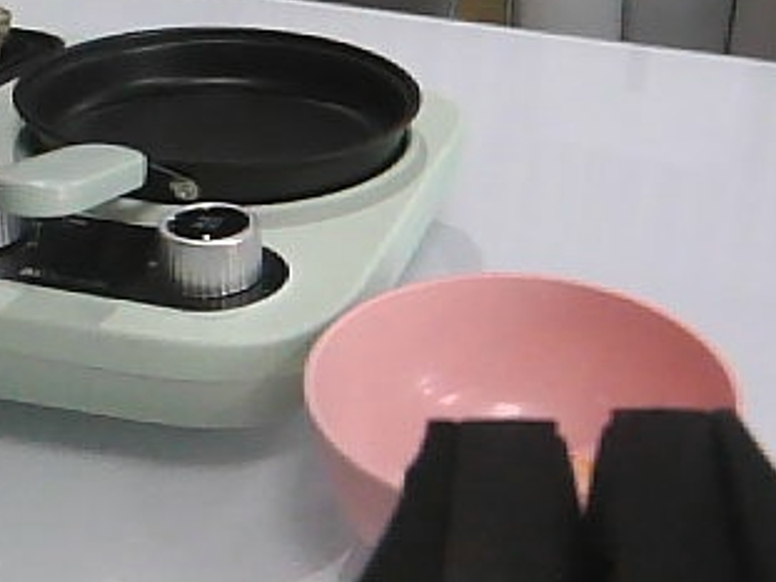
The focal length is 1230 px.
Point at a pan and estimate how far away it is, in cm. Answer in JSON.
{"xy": [238, 113], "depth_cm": 55.6}
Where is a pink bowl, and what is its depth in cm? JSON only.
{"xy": [487, 345], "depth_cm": 42.2}
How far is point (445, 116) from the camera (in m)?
0.57
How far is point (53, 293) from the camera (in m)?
0.39
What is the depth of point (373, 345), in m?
0.40
